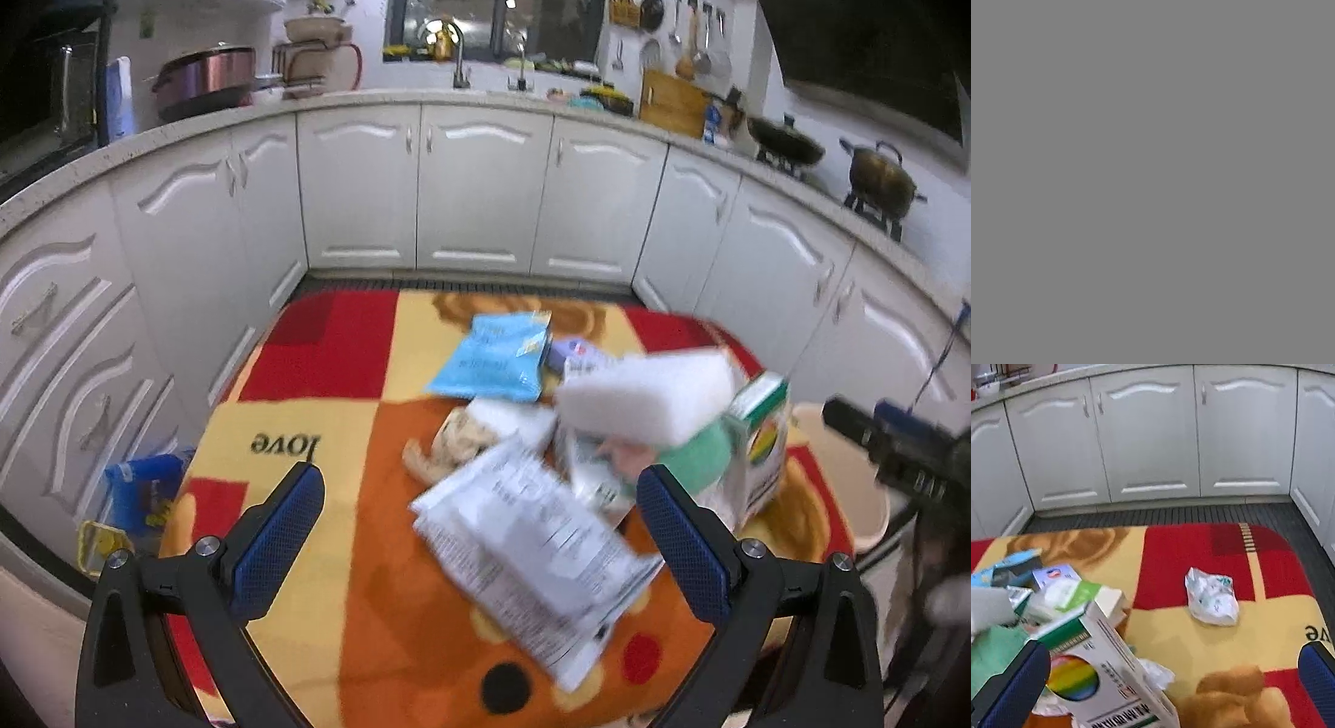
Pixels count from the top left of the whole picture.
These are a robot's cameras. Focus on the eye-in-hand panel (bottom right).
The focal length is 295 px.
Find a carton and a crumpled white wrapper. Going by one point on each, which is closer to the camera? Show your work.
Carton: pixel (1120, 684), depth ≈ 15.7 cm
Crumpled white wrapper: pixel (1211, 596), depth ≈ 26.2 cm
Depths: 15.7 < 26.2
Closer to the camera: carton
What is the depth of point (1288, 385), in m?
1.063
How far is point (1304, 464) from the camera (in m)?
1.161
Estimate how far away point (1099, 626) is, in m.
0.155
